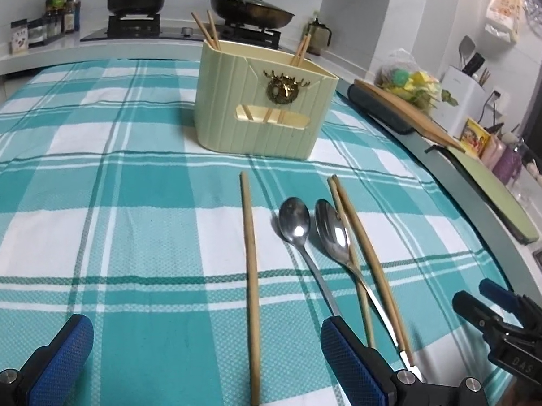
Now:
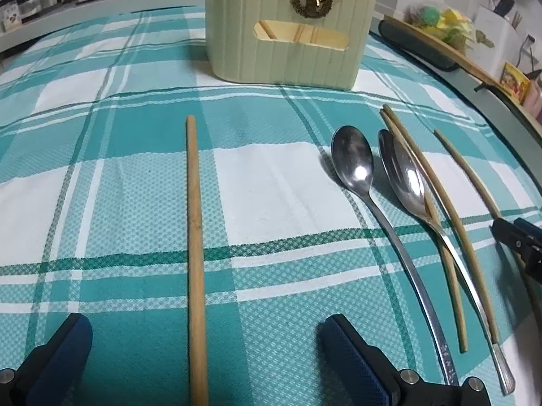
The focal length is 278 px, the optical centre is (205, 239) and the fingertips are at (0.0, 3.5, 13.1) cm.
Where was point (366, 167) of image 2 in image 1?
[303, 227]
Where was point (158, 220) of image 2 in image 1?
[158, 256]
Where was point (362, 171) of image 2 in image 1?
[300, 230]
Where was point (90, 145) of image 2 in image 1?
[105, 194]
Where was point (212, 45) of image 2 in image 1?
[200, 116]
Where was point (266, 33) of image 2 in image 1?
[245, 112]
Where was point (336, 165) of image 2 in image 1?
[281, 225]
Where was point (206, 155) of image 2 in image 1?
[190, 212]
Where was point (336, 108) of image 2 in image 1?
[291, 177]
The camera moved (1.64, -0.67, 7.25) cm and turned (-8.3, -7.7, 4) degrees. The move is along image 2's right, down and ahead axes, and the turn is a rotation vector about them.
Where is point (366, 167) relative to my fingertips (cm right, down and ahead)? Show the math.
Match in image 1: (303, 227)
Lens distortion: too large to triangulate
Estimated depth: about 14.7 cm
Right of the camera: about 10.0 cm
Down from the camera: about -4.5 cm
From the fingertips = (right, down, depth) - fingertips = (10.0, -4.5, 14.7) - (0.0, 3.5, 13.1) = (10.0, -8.0, 1.6) cm
Is that point where the fingertips would close? no
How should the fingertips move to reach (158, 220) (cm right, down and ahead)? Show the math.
Match in image 1: (158, 256)
Lens distortion: small
Without the rotation = (158, 256) rotated by (8.3, 7.7, -4) degrees = (196, 218)
Parallax in x = 196 - 158 = 38 px
Pixels from centre = 196 - 205 = -9 px
Depth = (focal length * move right - pixels from centre * move ahead) / parallax = (278 * 1.64 - (-9) * 7.25) / 38 = (455.92 - (-65.25)) / 38 = 521.17 / 38 = 13.7 cm
Right of the camera = (x - centre x) * depth / focal length = (158 - 205) * 13.7 / 278 = -2.3 cm
Down from the camera = (y - centre y) * depth / focal length = (220 - 239) * 13.7 / 278 = -0.9 cm
From the fingertips = (right, down, depth) - fingertips = (-2.3, -0.9, 13.7) - (0.0, 3.5, 13.1) = (-2.3, -4.4, 0.6) cm
Is that point where the fingertips would close? no
